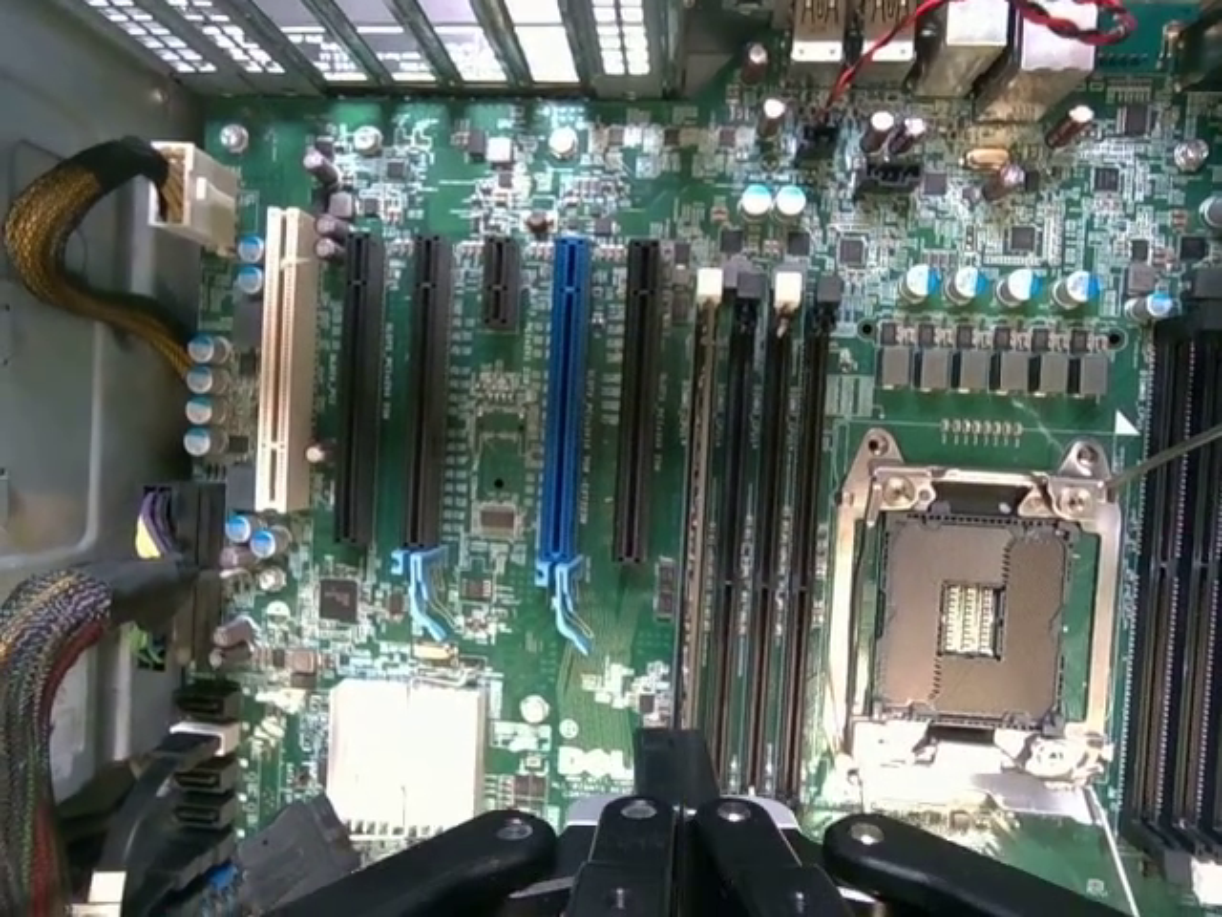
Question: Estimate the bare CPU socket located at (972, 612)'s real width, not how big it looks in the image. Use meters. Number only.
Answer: 0.048

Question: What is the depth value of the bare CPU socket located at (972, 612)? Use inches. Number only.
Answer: 8.2

